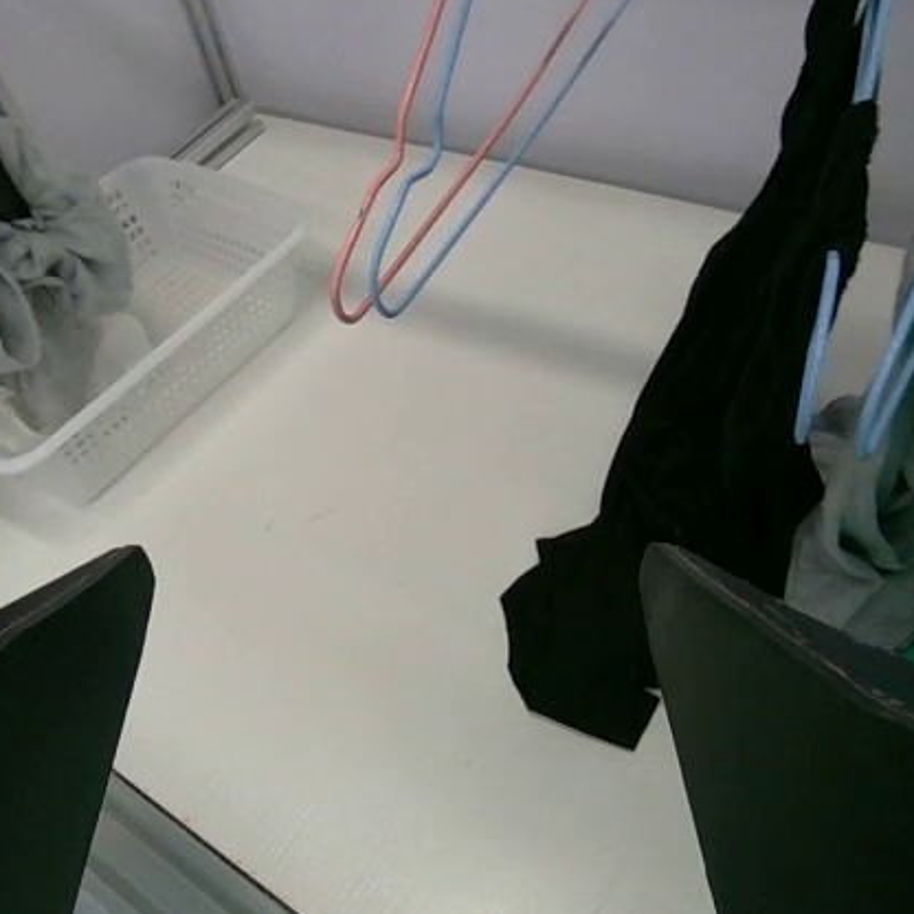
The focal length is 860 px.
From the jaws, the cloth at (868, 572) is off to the right as seen in the photo.
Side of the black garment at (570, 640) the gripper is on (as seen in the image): left
